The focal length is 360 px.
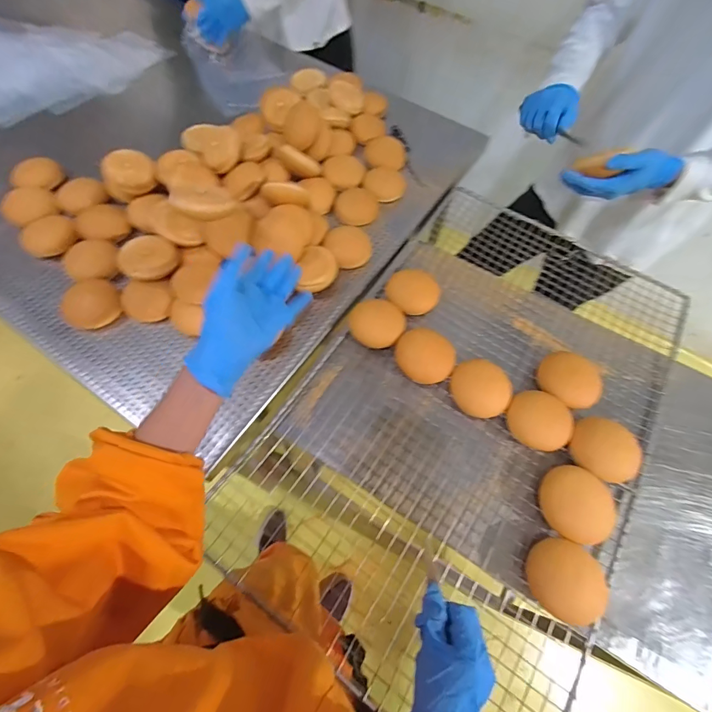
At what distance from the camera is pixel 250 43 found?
3.514 ft

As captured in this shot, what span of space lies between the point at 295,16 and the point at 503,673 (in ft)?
5.150

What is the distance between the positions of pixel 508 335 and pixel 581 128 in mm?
598

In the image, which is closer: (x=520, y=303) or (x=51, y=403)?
(x=520, y=303)

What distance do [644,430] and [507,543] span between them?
31.7 centimetres

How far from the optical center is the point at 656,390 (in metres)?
0.630

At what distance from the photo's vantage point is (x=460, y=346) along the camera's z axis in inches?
26.94

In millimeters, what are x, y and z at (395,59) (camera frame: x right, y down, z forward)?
(164, -1243, 1500)

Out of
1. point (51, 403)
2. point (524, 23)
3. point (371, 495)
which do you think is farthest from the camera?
point (51, 403)

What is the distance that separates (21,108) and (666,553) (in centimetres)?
168.2

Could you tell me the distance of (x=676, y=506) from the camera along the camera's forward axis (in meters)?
0.560

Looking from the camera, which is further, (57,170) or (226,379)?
(57,170)

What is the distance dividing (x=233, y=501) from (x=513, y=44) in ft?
5.720

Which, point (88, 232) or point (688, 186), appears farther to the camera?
point (88, 232)

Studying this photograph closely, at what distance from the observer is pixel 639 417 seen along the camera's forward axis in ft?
2.013

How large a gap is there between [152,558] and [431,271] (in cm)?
66.3

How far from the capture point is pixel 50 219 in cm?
73.1

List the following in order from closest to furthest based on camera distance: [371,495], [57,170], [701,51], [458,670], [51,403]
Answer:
[458,670] → [371,495] → [701,51] → [57,170] → [51,403]

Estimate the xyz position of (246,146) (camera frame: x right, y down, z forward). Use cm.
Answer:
(-23.8, -45.6, 77.9)

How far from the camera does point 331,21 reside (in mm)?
1100

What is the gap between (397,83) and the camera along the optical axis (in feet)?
5.096

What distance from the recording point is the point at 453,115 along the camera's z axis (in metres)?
1.486

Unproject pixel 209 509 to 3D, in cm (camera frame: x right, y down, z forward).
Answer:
(-21.2, 22.2, 51.6)
